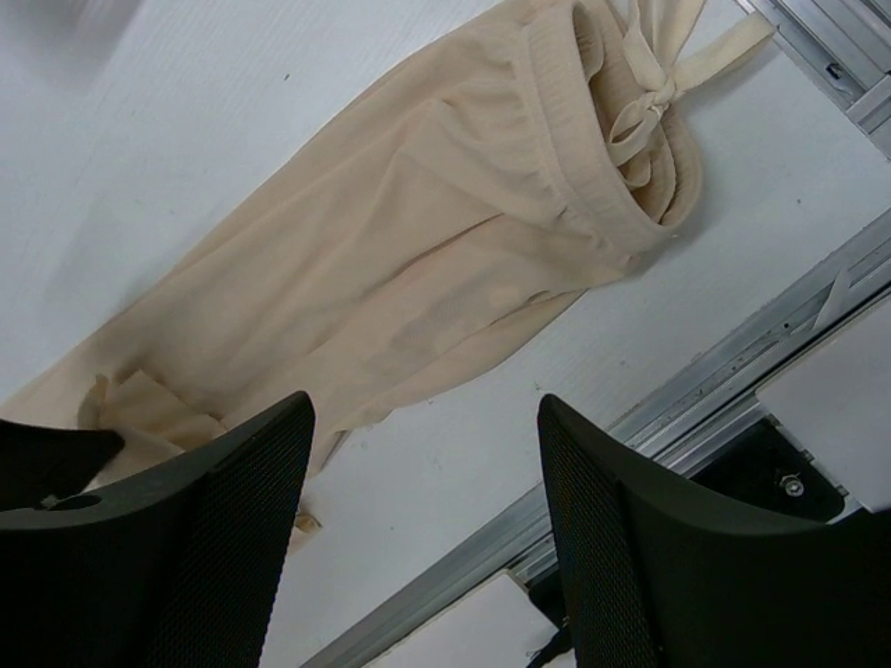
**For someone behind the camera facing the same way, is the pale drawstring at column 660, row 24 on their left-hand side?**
no

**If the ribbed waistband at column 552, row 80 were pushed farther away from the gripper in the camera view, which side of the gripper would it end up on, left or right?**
right

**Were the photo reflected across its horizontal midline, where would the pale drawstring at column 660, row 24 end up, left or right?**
right

